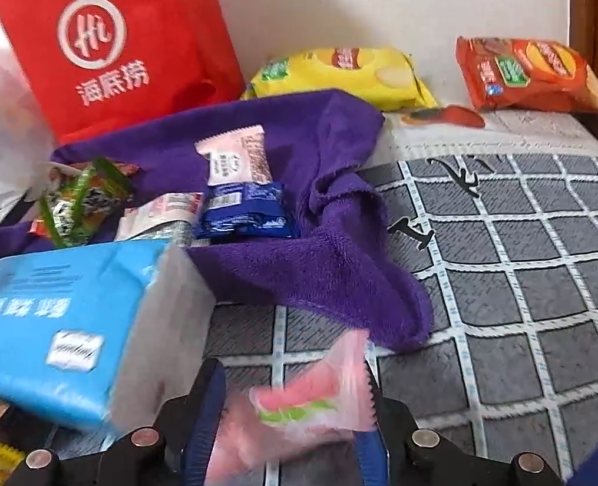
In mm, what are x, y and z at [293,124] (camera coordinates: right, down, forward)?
(-5, -107, 315)

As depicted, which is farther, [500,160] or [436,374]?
[500,160]

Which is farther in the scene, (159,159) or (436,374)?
(159,159)

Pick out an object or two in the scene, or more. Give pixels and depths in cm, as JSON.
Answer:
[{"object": "bed", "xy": [542, 241], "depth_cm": 18.0}]

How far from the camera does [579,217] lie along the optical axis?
0.188 m

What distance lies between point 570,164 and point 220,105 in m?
0.312

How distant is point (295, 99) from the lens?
311 mm

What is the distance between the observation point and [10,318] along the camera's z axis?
0.434ft

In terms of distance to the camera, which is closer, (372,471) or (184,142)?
(372,471)

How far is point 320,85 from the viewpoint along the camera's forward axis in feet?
1.061

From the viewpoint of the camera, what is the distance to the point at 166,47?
0.297m

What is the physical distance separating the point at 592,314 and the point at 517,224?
2.90 inches

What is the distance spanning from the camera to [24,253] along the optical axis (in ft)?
0.894

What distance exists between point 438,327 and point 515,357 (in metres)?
0.040

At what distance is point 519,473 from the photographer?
58 millimetres

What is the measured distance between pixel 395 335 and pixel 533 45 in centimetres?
40.2

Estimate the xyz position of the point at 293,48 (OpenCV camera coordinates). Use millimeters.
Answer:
(-5, -248, 414)

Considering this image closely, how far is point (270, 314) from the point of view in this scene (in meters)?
0.182
